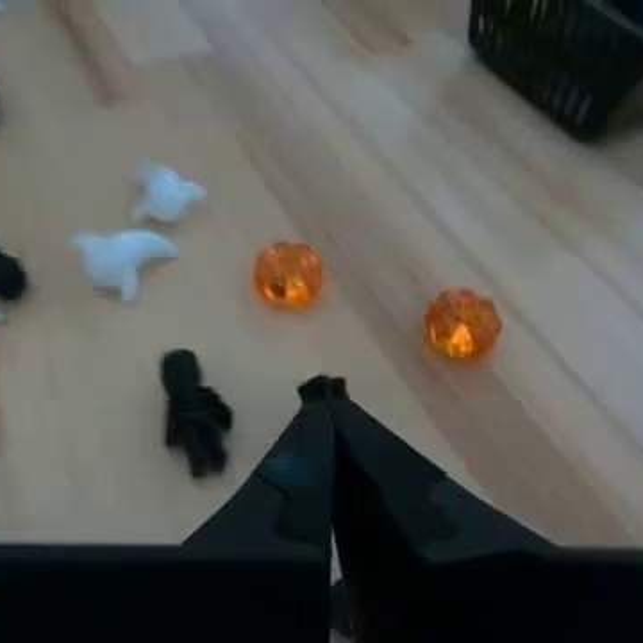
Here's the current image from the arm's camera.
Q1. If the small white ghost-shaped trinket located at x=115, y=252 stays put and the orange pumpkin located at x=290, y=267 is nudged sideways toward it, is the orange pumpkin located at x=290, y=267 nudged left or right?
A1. left

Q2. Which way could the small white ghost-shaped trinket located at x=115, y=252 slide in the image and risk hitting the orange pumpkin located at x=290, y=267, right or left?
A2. right

